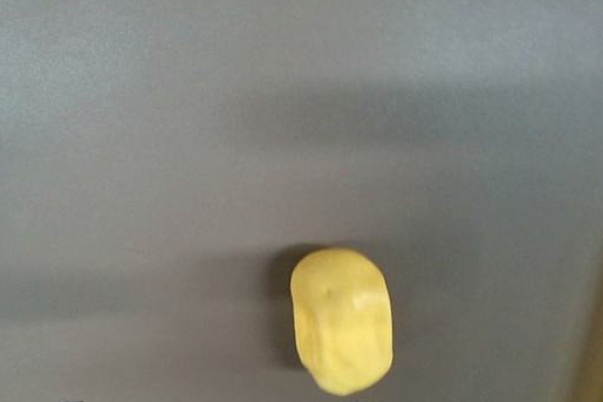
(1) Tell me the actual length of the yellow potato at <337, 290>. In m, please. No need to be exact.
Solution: 0.08 m
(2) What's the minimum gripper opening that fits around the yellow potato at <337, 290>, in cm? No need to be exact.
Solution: 5 cm
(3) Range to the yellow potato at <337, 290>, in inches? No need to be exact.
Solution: 9 in
